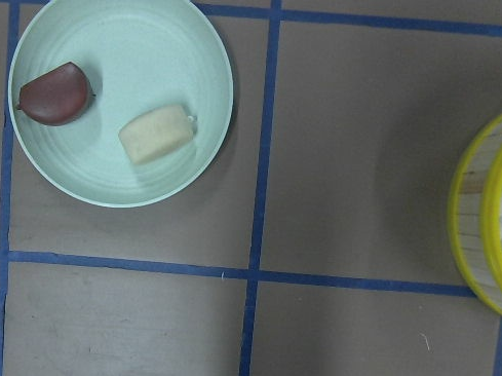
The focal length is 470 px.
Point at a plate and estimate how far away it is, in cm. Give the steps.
Location: (148, 55)
Opposite edges: (9, 103), (232, 103)
Size in pixels = 232 - 9 = 223 px
Actual size ≈ 19.9 cm
Depth = focal length * actual size / size in pixels = 470 * 19.9 / 223 = 41.9 cm
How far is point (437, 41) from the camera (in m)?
0.427
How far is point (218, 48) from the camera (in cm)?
41.6
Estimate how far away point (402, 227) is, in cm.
44.1
